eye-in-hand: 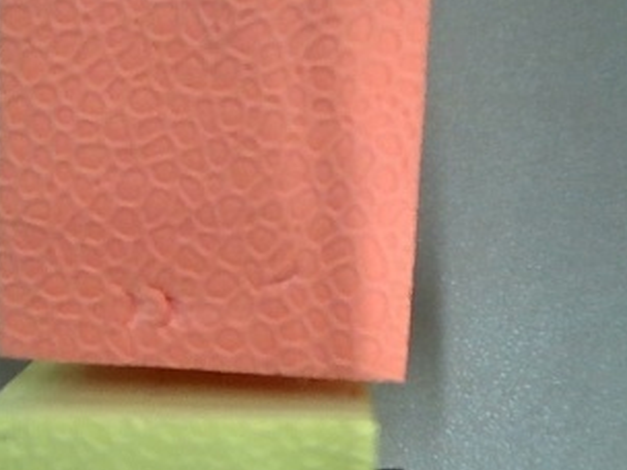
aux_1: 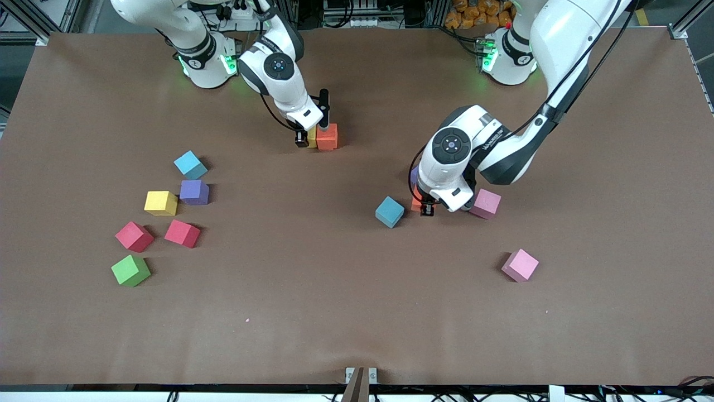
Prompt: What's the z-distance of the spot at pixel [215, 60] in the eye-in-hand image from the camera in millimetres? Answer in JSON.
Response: {"estimate_mm": 105}

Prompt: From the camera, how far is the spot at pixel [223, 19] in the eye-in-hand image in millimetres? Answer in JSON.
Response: {"estimate_mm": 104}

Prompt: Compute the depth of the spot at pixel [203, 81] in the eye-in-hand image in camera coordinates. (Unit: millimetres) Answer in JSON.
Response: {"estimate_mm": 106}

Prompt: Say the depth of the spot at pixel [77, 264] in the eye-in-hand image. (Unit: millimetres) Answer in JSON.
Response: {"estimate_mm": 109}

